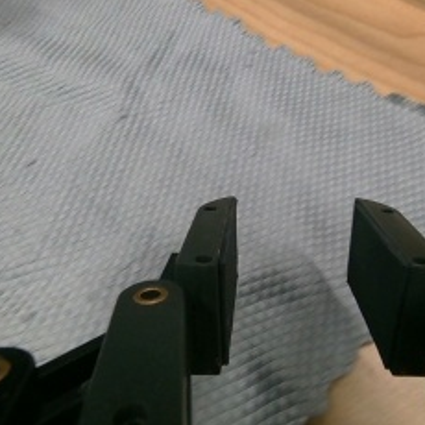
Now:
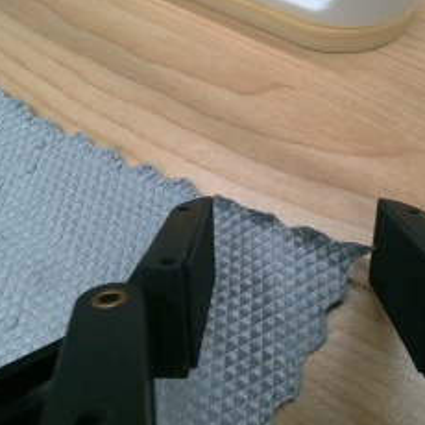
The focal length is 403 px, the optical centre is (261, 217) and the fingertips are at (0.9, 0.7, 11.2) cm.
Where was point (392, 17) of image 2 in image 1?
out of view
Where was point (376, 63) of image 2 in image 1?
out of view
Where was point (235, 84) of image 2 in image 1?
[392, 29]
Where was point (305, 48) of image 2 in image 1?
out of view
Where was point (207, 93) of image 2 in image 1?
[372, 33]
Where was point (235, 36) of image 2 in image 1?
out of view
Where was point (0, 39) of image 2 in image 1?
out of view
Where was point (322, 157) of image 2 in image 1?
out of view
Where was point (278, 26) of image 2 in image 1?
out of view
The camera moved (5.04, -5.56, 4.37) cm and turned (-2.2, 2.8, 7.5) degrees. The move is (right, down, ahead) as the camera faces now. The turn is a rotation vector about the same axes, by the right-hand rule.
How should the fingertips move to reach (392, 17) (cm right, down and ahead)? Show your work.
Match in image 1: out of view, so can't triangulate
Depth: about 14.8 cm
Right of the camera = (x - centre x) * depth / focal length = (392 - 261) * 14.8 / 403 = 4.8 cm
Down from the camera = (y - centre y) * depth / focal length = (17 - 217) * 14.8 / 403 = -7.3 cm
From the fingertips = (right, down, depth) - fingertips = (4.8, -7.3, 14.8) - (0.9, 0.7, 11.2) = (3.9, -8.0, 3.6) cm
Would the fingertips close on that exact spot? no
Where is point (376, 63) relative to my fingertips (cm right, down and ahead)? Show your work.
Match in image 1: out of view, so can't triangulate
Depth: about 15.2 cm
Right of the camera = (x - centre x) * depth / focal length = (376 - 261) * 15.2 / 403 = 4.3 cm
Down from the camera = (y - centre y) * depth / focal length = (63 - 217) * 15.2 / 403 = -5.8 cm
From the fingertips = (right, down, depth) - fingertips = (4.3, -5.8, 15.2) - (0.9, 0.7, 11.2) = (3.4, -6.5, 4.0) cm
Would the fingertips close on that exact spot? no
